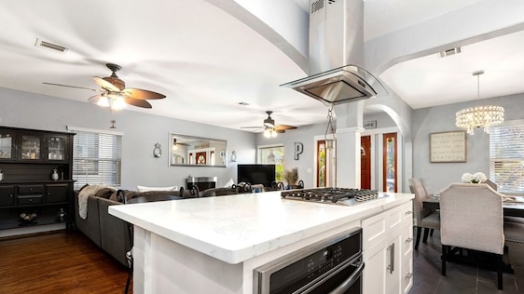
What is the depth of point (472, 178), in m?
3.123
